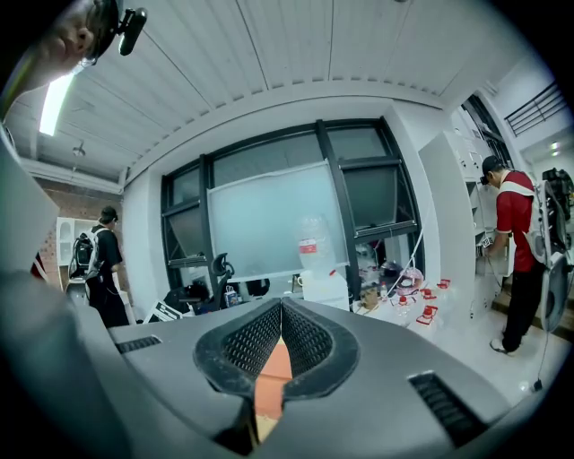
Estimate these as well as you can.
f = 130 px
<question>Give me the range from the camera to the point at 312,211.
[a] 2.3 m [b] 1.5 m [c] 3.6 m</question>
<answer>b</answer>
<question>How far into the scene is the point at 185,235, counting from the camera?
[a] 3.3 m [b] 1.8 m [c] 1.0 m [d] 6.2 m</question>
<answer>b</answer>
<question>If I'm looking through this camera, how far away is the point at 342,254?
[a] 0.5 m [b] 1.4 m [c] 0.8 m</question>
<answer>b</answer>
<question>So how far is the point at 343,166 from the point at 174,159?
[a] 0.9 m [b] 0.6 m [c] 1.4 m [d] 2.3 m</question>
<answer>d</answer>
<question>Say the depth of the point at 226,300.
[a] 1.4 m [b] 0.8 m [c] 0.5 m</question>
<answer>a</answer>
